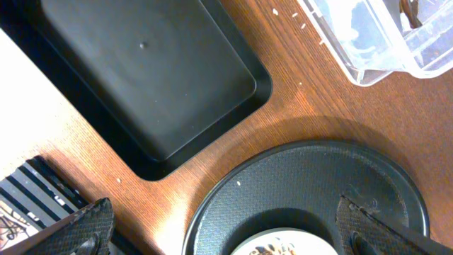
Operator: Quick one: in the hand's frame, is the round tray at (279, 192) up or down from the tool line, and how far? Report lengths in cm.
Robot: Down 15.3 cm
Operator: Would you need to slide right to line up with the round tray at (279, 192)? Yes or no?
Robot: Yes
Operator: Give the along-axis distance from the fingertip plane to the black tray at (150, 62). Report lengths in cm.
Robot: 21.4 cm
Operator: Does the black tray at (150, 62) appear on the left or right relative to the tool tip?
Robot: Left
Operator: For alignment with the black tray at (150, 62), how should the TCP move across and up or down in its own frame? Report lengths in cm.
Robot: Left 9.3 cm / up 2.1 cm
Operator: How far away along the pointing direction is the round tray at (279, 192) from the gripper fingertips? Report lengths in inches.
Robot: 7.2 in
